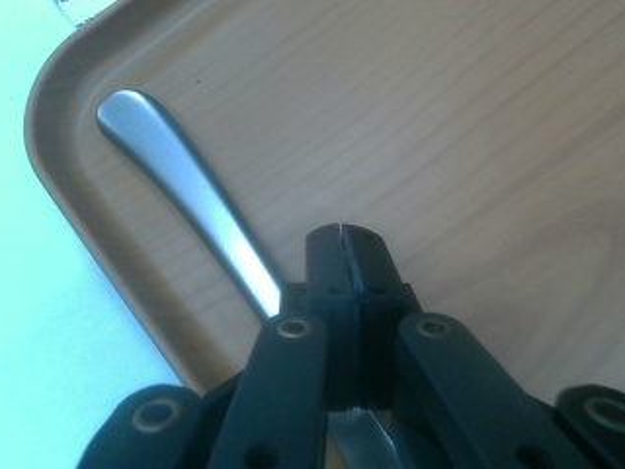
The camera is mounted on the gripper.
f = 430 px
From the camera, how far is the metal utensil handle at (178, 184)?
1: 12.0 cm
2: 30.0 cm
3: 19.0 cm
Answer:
1
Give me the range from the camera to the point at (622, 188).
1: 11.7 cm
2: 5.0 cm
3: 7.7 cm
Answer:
1
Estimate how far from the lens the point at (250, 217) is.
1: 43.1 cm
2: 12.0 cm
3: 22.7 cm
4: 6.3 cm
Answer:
2
